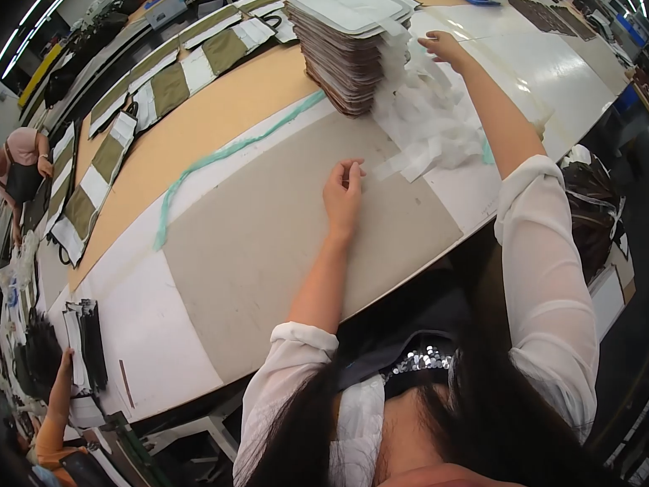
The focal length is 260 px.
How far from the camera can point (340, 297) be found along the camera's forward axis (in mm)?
415

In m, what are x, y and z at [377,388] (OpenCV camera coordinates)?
(0.058, 0.168, 0.261)

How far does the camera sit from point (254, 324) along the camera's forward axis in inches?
17.64

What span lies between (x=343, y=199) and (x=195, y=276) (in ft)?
1.10

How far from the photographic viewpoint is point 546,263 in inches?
7.12

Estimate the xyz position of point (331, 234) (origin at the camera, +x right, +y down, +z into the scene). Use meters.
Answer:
(0.011, -0.014, 0.414)

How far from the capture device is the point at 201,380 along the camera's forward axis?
0.43m

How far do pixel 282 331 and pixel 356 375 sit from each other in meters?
0.14

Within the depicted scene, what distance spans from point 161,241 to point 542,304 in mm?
666

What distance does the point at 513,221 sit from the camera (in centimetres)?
23.7

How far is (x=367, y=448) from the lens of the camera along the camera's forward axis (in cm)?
16.3

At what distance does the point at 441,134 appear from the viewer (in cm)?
43.6

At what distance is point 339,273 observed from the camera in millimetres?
413

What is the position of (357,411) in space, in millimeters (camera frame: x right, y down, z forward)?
(32, 181, 232)

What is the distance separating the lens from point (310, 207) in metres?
0.48
